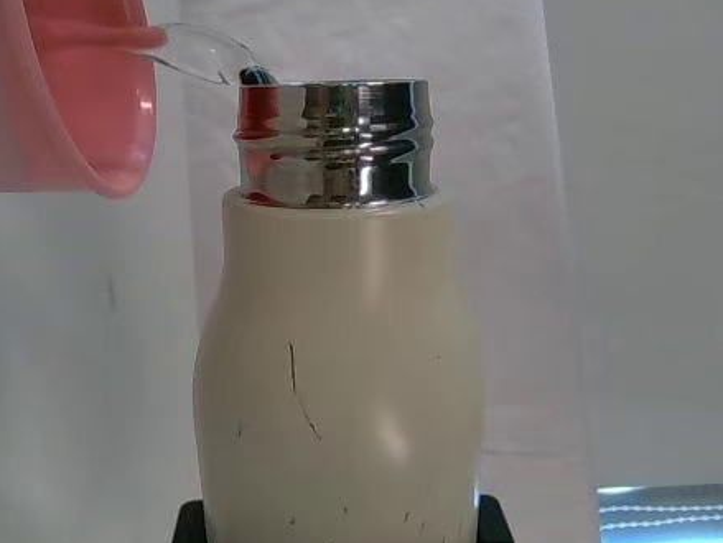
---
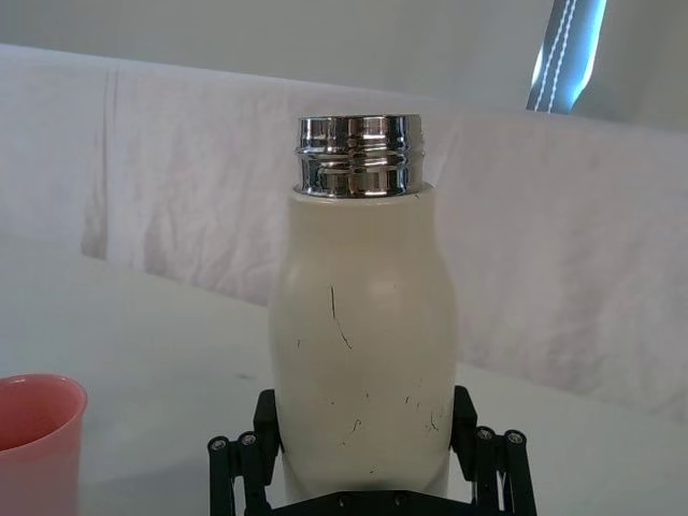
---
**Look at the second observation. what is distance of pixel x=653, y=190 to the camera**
48.1 centimeters.

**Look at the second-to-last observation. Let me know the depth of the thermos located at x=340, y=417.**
13.1 centimeters.

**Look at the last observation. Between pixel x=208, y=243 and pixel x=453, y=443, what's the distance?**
About 58.7 centimeters, straight-line.

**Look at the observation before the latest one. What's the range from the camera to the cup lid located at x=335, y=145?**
Somewhere near 12.3 centimeters.

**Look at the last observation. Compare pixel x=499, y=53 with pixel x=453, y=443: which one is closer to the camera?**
The nearer one is pixel x=453, y=443.

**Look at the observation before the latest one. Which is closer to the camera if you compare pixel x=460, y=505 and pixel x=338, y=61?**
That's pixel x=460, y=505.

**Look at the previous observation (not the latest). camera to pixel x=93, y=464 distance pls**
28.5 centimeters, roughly.

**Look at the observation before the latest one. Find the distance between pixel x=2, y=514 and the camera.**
21.0 centimeters from the camera.

